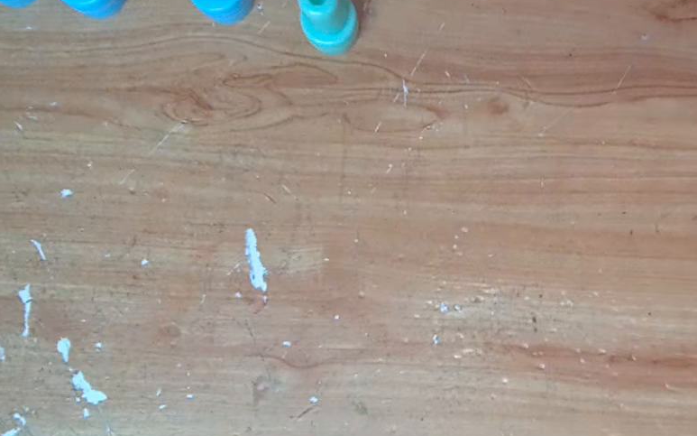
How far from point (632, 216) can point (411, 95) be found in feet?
0.41

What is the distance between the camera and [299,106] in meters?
0.31

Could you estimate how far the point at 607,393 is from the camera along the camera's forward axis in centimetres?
27.5

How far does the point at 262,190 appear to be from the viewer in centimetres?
30.8

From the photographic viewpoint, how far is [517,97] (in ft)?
0.95

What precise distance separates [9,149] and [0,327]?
7.6 centimetres

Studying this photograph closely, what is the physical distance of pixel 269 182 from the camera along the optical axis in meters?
0.31

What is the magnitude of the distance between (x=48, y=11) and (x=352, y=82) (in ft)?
0.48

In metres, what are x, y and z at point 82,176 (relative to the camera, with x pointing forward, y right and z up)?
(0.322, -0.117, 0.019)

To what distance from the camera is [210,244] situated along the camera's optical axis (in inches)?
12.23

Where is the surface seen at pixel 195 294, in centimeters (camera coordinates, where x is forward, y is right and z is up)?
(31.0, -6.6, -3.3)

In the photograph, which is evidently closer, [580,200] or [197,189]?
[580,200]

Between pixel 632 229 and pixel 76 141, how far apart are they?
26.8 cm

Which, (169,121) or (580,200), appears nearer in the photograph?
(580,200)

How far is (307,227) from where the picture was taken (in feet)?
1.00

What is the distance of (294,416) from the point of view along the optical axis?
299 millimetres

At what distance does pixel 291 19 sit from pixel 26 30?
0.401 ft

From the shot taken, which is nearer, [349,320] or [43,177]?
[349,320]

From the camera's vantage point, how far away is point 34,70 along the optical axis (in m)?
0.33

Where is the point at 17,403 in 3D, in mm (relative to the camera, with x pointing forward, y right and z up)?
(320, -140, -76)
